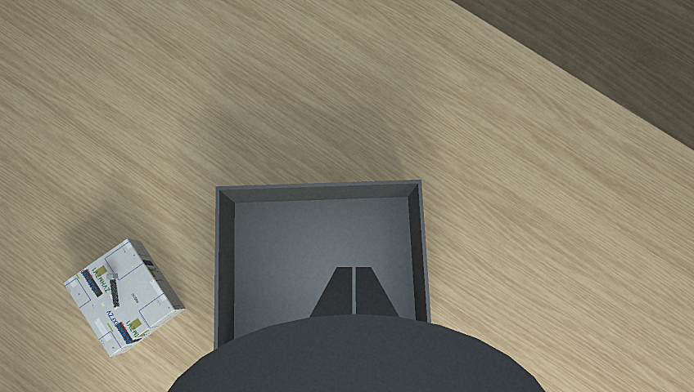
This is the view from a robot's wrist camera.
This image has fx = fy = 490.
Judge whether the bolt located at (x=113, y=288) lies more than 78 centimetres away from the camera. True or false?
False

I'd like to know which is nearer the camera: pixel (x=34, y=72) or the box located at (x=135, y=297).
The box located at (x=135, y=297)

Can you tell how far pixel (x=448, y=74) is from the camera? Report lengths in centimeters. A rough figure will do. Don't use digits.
Fifty-five centimetres

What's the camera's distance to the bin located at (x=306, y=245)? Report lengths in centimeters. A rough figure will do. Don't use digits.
Fifty-one centimetres

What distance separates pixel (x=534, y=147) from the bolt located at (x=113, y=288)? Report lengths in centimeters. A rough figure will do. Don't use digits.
Forty-five centimetres

